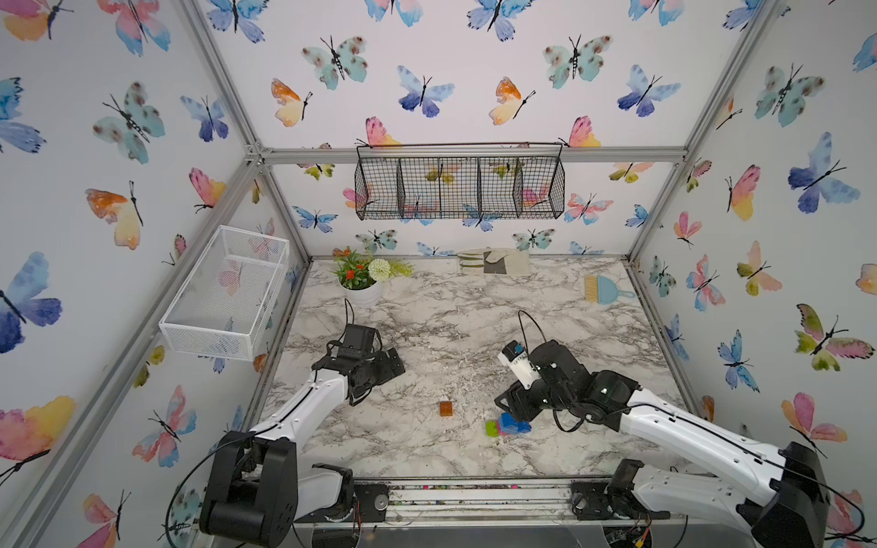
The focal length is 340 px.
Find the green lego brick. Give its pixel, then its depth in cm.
(491, 429), 83.5 cm
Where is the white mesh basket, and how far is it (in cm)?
(232, 287), 89.4 cm
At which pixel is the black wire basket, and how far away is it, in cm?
(415, 180), 99.2 cm
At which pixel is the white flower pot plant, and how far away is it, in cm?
(360, 276), 98.7 cm
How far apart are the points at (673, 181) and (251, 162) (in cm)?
118.6
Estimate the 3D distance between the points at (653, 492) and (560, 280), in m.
0.694
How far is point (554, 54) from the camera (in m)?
0.791
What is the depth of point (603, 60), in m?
0.804
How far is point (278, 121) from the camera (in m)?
0.896
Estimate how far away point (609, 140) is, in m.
0.948
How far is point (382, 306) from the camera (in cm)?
110.3
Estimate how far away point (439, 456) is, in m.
0.823
